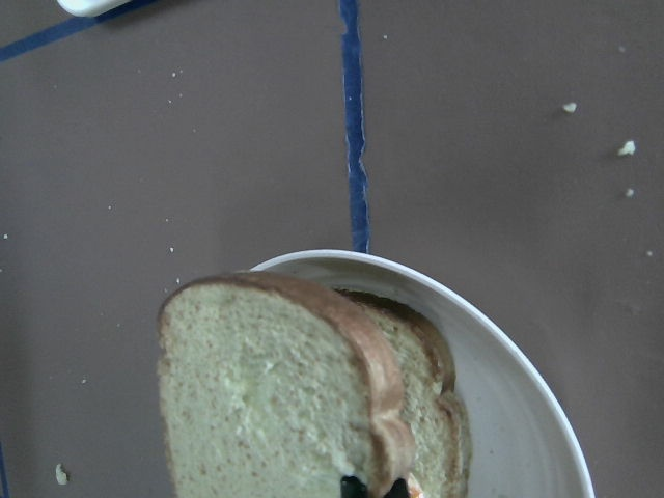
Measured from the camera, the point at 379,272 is 19.6 centimeters away.
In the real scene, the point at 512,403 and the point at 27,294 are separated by 37.6 centimeters, point to point.
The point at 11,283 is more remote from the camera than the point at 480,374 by 20.1 centimeters.
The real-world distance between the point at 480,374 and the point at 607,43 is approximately 13.2 centimeters.
